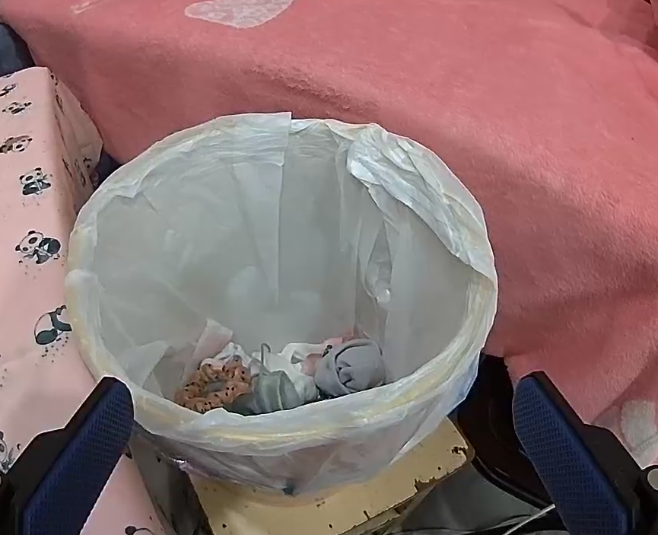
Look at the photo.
The depth of the point at (362,253) is 37.7 cm.
The point at (116,154) and the point at (362,253) are 42.2 cm apart.
Seen from the camera, the point at (559,13) lies at a depth of 48.5 cm.
Measured from the camera, the point at (643,360) is 29.1 cm away.
The distance from the camera to the point at (501,507) is 81.9 cm.
By my estimate, the point at (455,299) is 27.2 cm from the camera.
Measured from the camera, the point at (491,97) is 33.7 cm away.
